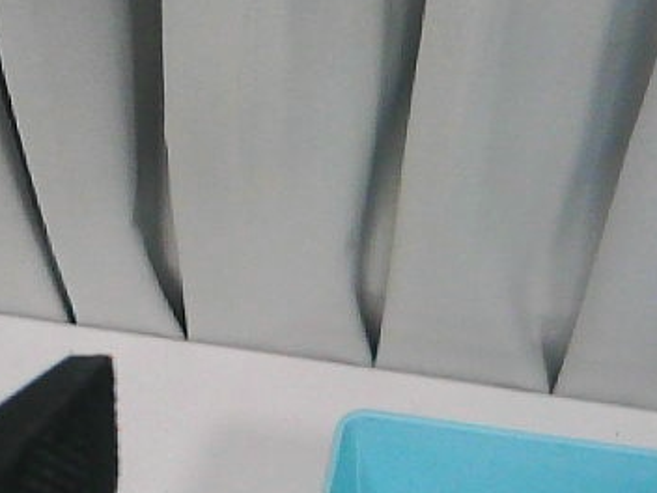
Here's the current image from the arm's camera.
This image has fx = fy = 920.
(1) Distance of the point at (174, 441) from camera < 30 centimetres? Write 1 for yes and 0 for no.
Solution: 0
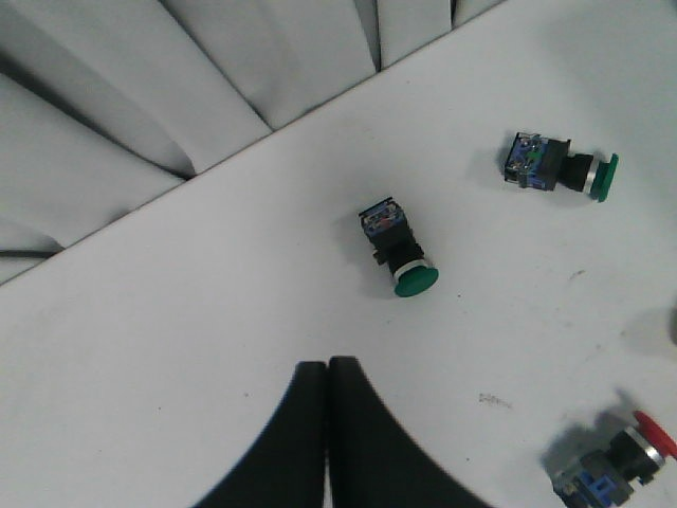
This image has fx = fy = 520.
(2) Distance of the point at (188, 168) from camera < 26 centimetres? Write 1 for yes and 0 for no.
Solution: 0
